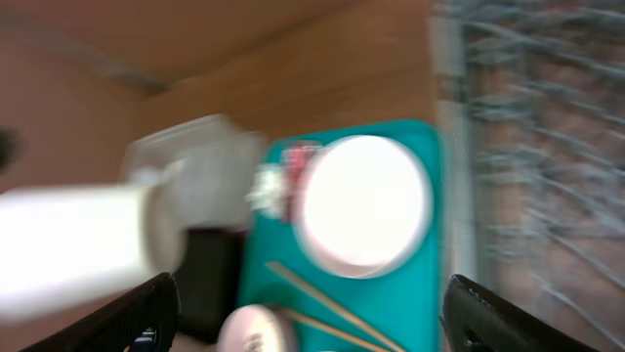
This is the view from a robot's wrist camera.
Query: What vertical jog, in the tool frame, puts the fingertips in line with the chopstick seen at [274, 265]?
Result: down: 26.5 centimeters
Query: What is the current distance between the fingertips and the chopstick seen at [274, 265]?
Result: 42.1 centimeters
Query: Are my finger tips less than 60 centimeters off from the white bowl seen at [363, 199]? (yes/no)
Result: yes
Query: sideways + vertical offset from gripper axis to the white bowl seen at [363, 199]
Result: right: 7.0 centimeters, down: 13.5 centimeters
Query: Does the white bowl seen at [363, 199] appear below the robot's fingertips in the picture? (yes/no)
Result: no
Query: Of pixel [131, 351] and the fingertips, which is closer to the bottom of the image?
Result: pixel [131, 351]
